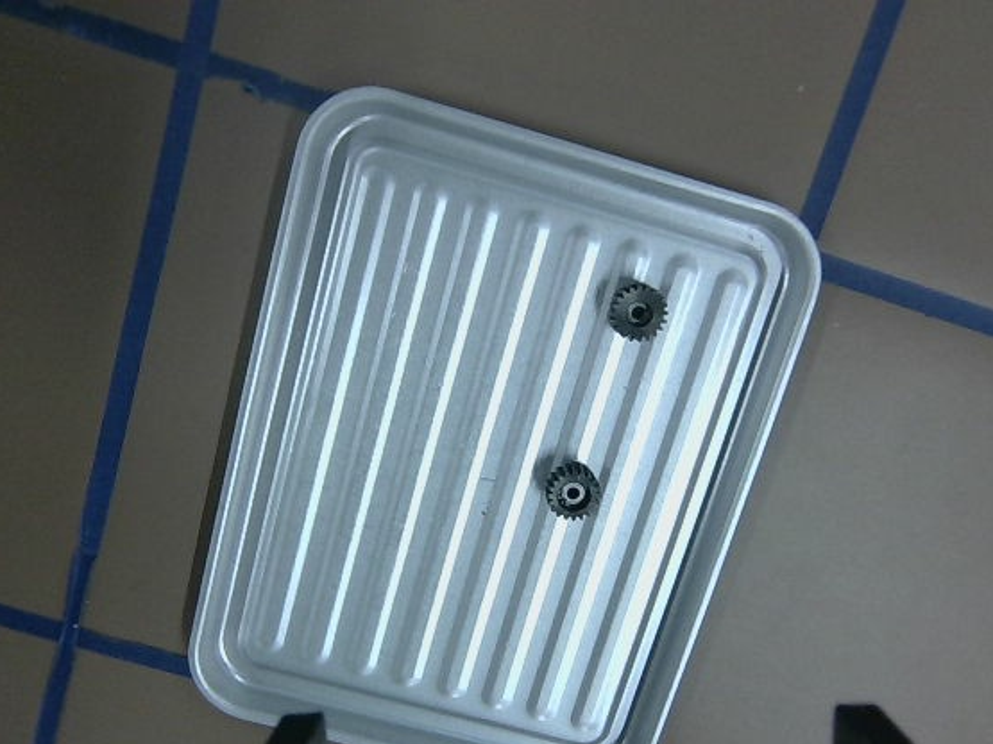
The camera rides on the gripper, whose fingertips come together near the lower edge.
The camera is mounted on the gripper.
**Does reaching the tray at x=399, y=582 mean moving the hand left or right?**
left

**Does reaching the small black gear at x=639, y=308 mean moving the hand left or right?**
right

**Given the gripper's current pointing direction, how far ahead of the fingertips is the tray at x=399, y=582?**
18.6 cm

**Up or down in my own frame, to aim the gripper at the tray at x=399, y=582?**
down

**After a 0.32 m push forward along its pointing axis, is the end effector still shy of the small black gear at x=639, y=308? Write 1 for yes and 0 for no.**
0

